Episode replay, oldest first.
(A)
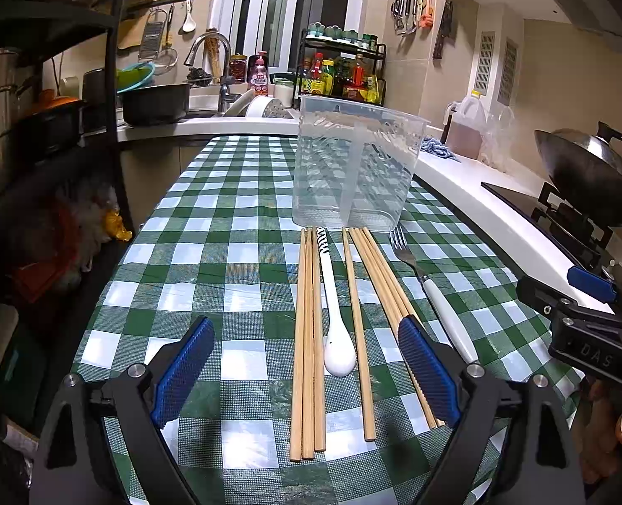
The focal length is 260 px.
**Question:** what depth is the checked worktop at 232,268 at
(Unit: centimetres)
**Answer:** 23.4 cm

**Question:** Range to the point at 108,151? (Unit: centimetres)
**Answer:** 56.2 cm

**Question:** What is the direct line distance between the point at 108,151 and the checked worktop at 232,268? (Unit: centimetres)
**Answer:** 71.3 cm

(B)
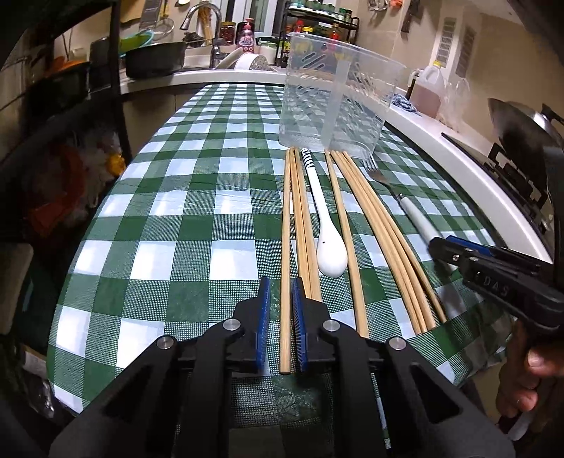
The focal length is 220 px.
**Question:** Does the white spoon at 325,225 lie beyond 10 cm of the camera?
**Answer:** Yes

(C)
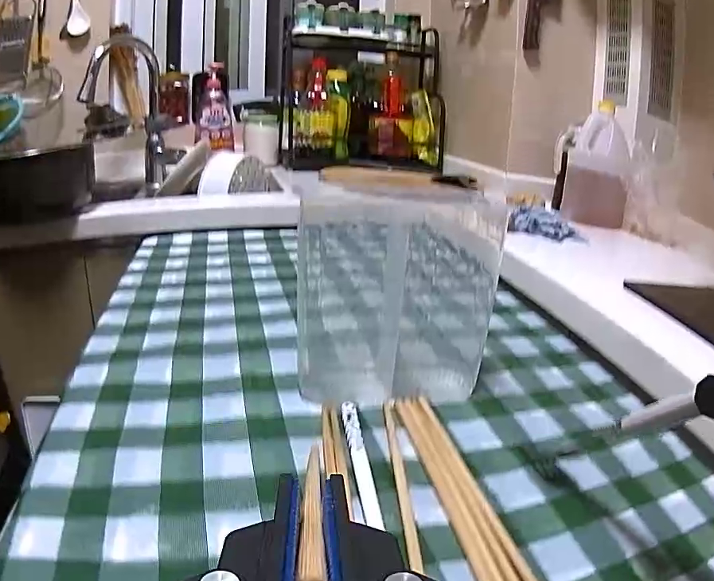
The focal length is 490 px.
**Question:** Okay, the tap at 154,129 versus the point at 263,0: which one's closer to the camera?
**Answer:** The tap at 154,129

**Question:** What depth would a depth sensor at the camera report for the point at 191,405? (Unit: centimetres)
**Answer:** 33.6 cm

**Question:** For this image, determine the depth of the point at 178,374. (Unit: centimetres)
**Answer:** 37.4 cm

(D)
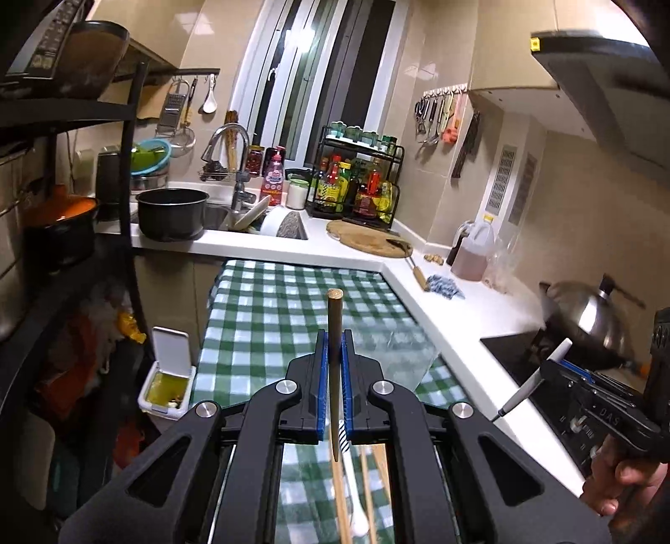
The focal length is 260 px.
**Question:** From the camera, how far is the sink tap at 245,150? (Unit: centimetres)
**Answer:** 93.5 cm

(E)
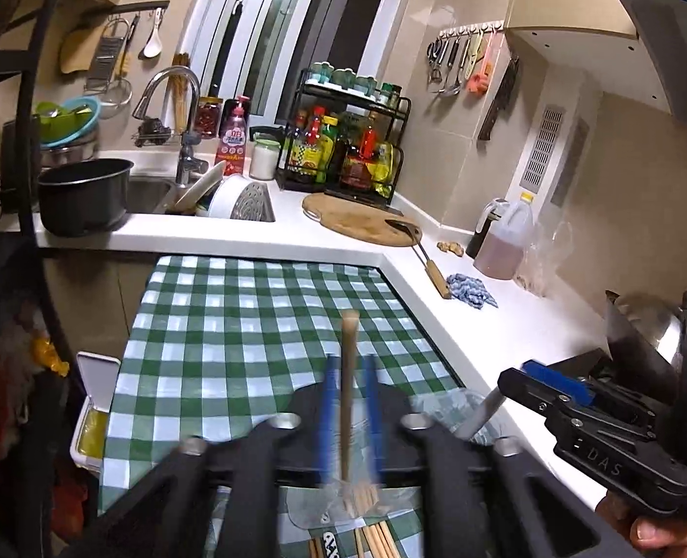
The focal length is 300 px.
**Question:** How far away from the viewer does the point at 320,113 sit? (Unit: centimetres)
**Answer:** 87.7 cm

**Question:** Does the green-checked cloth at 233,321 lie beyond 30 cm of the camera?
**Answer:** Yes

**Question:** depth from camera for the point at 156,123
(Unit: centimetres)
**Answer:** 67.7 cm

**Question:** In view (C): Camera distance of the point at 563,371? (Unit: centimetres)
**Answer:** 42.6 cm

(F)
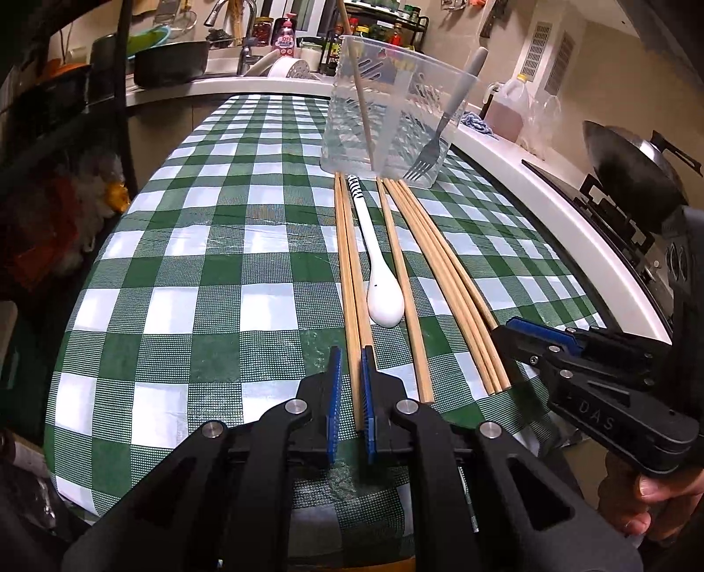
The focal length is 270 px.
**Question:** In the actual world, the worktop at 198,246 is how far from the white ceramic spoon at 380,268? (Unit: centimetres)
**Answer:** 12.3 cm

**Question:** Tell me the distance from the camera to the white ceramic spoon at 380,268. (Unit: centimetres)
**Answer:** 17.0 cm

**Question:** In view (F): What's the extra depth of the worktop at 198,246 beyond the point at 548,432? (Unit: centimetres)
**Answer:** 4.3 cm

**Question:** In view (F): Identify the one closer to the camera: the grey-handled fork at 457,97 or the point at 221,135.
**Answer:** The grey-handled fork at 457,97

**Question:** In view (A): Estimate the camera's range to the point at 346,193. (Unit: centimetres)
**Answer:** 29.4 cm

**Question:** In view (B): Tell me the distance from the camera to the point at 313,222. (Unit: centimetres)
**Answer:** 17.6 cm

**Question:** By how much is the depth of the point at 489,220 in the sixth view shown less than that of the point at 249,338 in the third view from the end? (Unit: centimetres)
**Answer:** 16.9 cm

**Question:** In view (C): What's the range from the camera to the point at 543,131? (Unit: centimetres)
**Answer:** 96.7 cm

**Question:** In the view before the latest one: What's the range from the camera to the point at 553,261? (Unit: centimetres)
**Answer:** 67.6 cm

